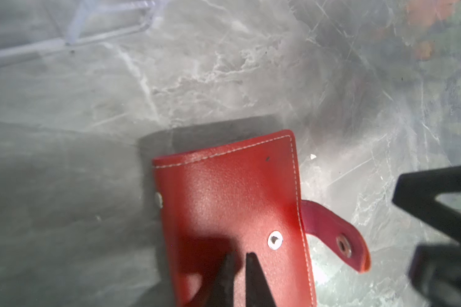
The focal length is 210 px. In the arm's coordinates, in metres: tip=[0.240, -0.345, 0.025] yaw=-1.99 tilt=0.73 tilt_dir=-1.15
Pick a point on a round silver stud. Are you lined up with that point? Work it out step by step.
Round silver stud: pixel (274, 240)
Spot straight below the gripper: (222, 249)
Offset right in the image ~ 0.022 m
Offset up in the image ~ 0.005 m
Image right, in the arm's axes = (cos(yaw), sin(yaw)) = (cos(-1.99), sin(-1.99)) = (-0.407, -0.913)
Image up, in the arm's axes = (-sin(yaw), cos(yaw)) = (0.913, -0.407)
Move = offset right * image right + offset up * image up = 0.022 * (-0.407, -0.913) + 0.005 * (0.913, -0.407) = (-0.004, -0.022) m
New position = tip + move = (0.240, -0.345) + (-0.004, -0.022) = (0.236, -0.367) m
Length of the move = sqrt((-0.004)**2 + (-0.022)**2) = 0.022 m
Lined up (within 0.02 m)? 0.022 >= 0.02, so no
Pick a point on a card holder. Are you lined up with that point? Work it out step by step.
Card holder: pixel (229, 204)
Spot straight below the gripper: (222, 249)
Offset right in the image ~ -0.005 m, after correcting for the viewing angle (in raw pixels, the point is right of the landing spot)
Offset up in the image ~ 0.025 m
Image right, in the arm's axes = (cos(yaw), sin(yaw)) = (cos(-1.99), sin(-1.99)) = (-0.407, -0.913)
Image up, in the arm's axes = (-sin(yaw), cos(yaw)) = (0.913, -0.407)
Move = offset right * image right + offset up * image up = -0.005 * (-0.407, -0.913) + 0.025 * (0.913, -0.407) = (0.025, -0.006) m
New position = tip + move = (0.240, -0.345) + (0.025, -0.006) = (0.265, -0.351) m
Length of the move = sqrt(0.025**2 + (-0.006)**2) = 0.026 m
Lined up (within 0.02 m)? 0.026 >= 0.02, so no
